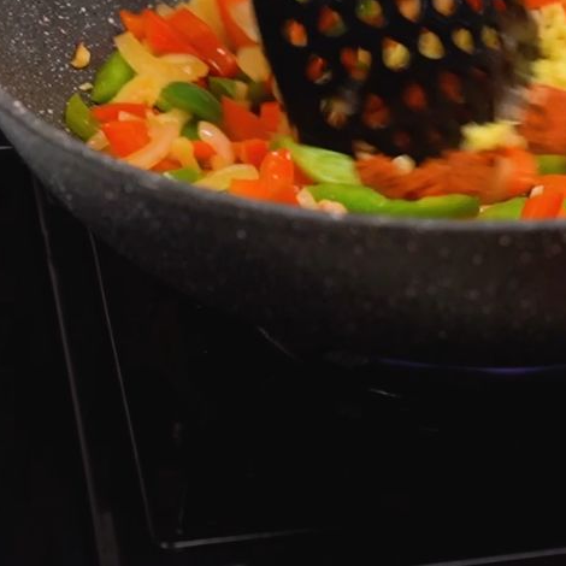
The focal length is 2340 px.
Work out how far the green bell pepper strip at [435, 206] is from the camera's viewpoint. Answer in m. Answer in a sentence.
From where the picture was taken, the green bell pepper strip at [435, 206] is about 0.603 metres away.
